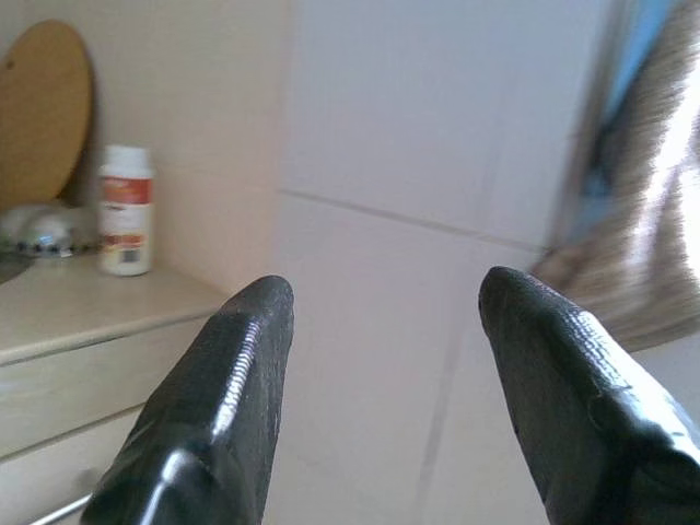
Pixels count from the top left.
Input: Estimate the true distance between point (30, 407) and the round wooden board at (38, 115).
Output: ~672mm
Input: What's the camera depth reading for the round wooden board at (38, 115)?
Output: ~784mm
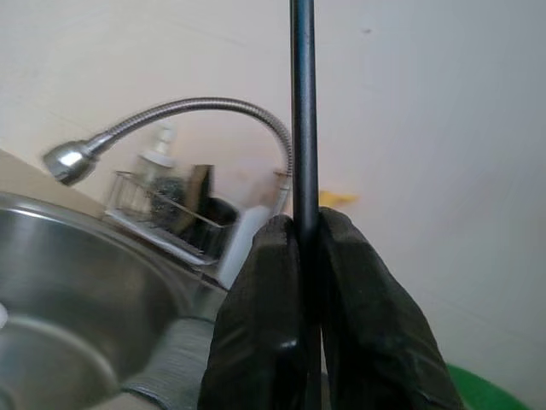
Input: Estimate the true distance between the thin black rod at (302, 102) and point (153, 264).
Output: ~461mm
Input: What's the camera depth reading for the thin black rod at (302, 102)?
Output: ~94mm
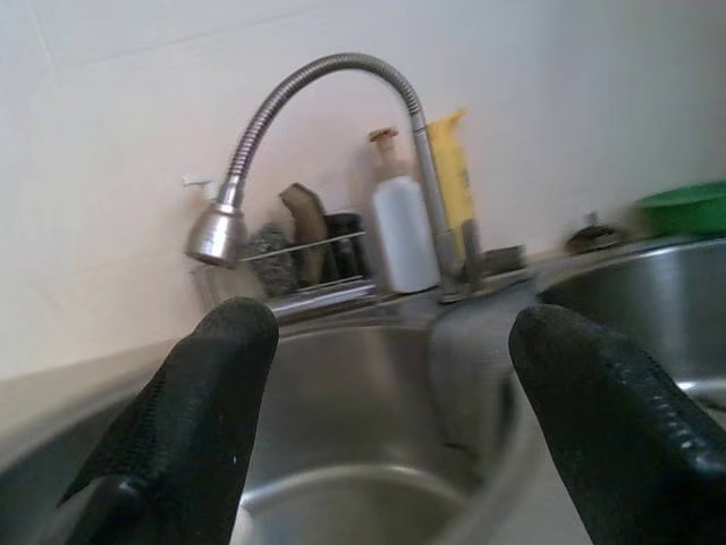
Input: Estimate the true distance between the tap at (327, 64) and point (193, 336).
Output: ~371mm
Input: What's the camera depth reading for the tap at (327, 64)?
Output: ~399mm
